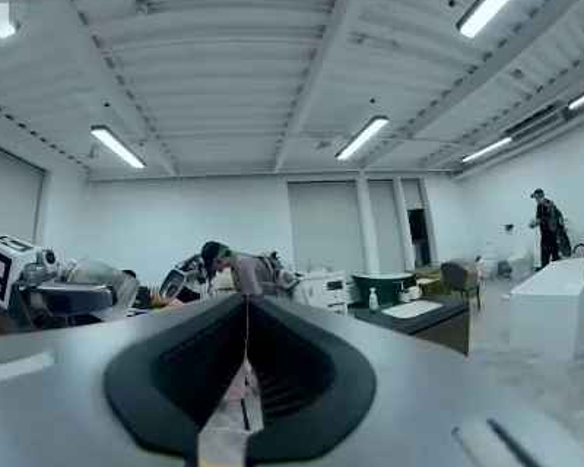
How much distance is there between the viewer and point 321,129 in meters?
3.010

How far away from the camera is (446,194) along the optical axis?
5305 mm

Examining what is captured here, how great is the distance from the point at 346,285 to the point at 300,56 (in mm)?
3816

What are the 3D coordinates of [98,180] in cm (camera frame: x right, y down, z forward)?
(-392.8, -96.2, 336.2)

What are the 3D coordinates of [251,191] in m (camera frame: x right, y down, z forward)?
(-0.785, -0.815, 4.243)

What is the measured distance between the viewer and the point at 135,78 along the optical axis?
1425mm

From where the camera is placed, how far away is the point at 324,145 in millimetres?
2887

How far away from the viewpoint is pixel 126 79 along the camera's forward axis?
1399 mm

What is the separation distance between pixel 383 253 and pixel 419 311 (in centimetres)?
353.5

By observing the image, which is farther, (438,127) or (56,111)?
(438,127)

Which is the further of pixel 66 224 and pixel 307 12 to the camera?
pixel 66 224

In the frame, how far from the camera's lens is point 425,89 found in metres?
2.216

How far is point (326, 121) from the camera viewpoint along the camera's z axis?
2.821 metres

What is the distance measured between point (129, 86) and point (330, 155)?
3.519 metres

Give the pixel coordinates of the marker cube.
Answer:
[0, 266]

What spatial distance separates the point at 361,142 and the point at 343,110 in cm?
51.0

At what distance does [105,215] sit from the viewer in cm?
343.6

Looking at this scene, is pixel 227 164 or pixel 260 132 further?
pixel 227 164
